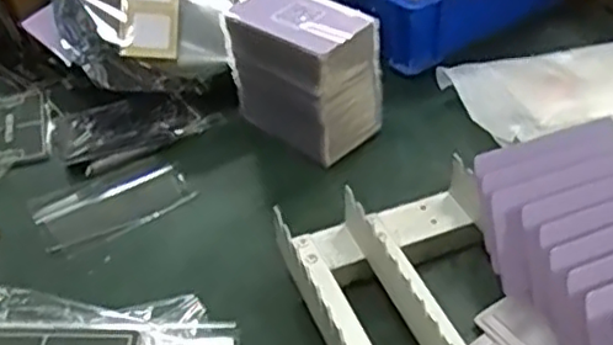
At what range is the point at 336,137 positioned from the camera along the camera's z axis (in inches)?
19.82

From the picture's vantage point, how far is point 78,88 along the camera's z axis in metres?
0.606

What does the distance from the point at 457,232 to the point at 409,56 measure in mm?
192

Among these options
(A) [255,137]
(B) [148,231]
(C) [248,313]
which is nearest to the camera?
(C) [248,313]

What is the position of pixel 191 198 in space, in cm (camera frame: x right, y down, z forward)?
(-7.4, 1.7, 49.0)

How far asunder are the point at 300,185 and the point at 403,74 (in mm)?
143

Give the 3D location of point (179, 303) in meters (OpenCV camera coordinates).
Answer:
(-0.065, 0.067, 0.387)

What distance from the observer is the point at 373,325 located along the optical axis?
15.79 inches

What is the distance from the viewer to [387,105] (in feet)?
1.841

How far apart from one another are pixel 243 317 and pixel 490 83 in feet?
0.788

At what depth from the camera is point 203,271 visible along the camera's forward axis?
0.432 meters

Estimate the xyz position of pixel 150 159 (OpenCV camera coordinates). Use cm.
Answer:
(-10.7, -0.9, 51.9)

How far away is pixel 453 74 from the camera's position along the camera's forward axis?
52.5cm

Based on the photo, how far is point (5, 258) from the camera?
0.460 metres

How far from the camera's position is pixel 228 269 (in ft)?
1.420

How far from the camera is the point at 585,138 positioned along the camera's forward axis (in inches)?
15.03

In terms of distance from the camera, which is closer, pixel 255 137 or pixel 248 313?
pixel 248 313

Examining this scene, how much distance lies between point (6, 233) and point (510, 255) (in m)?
0.307

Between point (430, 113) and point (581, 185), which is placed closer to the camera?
point (581, 185)

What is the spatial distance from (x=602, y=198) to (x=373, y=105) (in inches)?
7.59

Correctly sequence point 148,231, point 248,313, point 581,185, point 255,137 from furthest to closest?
point 255,137 > point 148,231 > point 248,313 > point 581,185

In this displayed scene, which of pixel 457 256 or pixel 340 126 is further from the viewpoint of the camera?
pixel 340 126

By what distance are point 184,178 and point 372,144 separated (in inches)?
5.17
